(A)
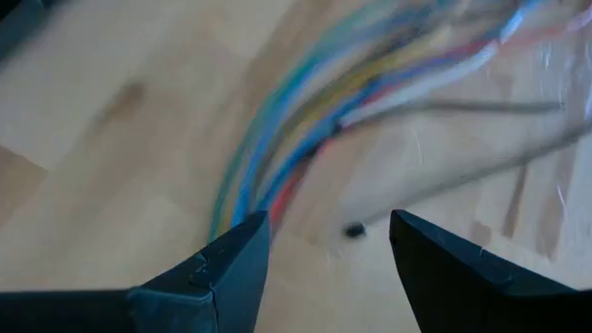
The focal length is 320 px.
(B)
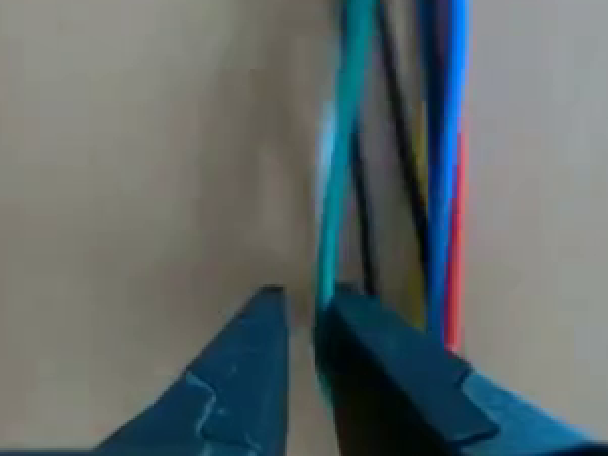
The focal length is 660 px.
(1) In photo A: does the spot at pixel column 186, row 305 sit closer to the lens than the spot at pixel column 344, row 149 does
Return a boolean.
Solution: True
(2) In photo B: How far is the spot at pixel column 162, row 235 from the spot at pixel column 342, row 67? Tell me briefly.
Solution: Approximately 43 millimetres.
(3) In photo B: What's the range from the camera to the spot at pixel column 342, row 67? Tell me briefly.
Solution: It's about 110 millimetres away.
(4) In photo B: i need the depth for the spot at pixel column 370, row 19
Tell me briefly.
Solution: Roughly 109 millimetres from the viewpoint.
